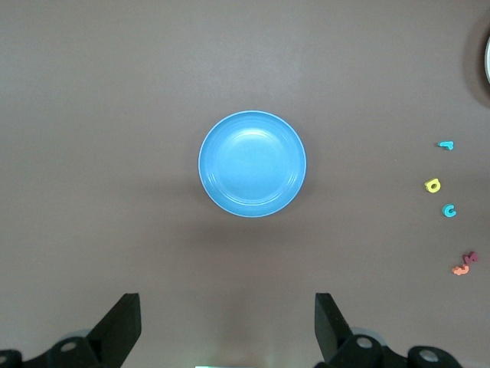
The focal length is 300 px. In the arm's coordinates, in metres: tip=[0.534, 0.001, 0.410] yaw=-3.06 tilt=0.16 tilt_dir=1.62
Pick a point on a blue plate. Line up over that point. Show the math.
Blue plate: pixel (253, 157)
Spot straight below the gripper: (242, 166)
Offset right in the image ≈ 0.019 m
Offset up in the image ≈ 0.016 m
Image right, in the arm's axes = (cos(yaw), sin(yaw)) = (cos(-3.06), sin(-3.06)) = (-0.997, -0.082)
Image up, in the arm's axes = (-sin(yaw), cos(yaw)) = (0.082, -0.997)
Move = offset right × image right + offset up × image up = 0.019 × (-0.997, -0.082) + 0.016 × (0.082, -0.997) = (-0.018, -0.018) m
Goal = tip + move = (0.534, 0.001) + (-0.018, -0.018) = (0.516, -0.017) m
Length of the move = √((-0.018)² + (-0.018)²) = 0.025 m
Lined up to begin with (within 0.02 m)? 0.025 ≥ 0.02, so no
